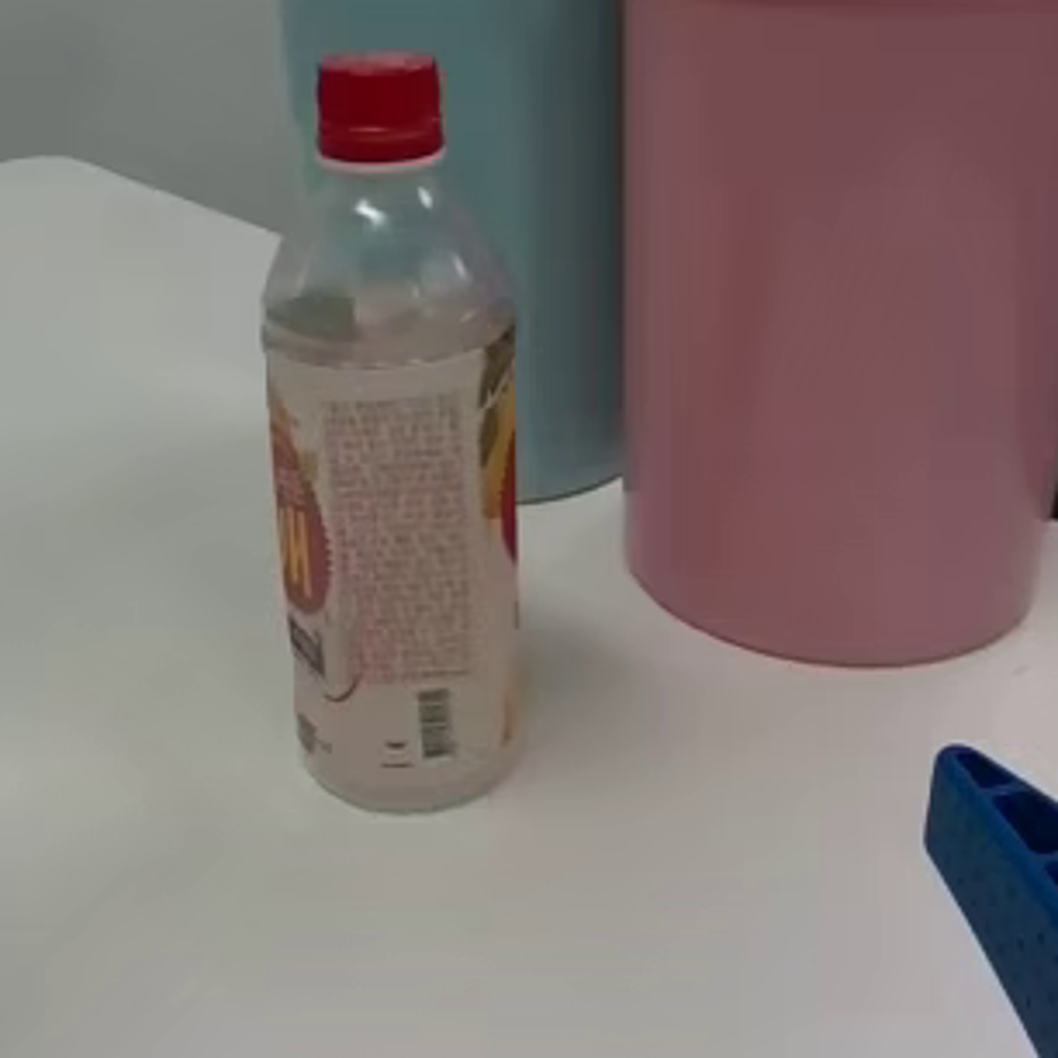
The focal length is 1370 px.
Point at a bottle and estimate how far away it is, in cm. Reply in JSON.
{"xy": [388, 350], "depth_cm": 33.3}
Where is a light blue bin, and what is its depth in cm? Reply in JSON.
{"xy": [527, 29], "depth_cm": 46.8}
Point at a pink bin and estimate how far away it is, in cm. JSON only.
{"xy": [866, 226], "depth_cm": 38.1}
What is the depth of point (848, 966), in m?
0.336
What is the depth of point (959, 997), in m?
0.326
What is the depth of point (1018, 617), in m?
0.463
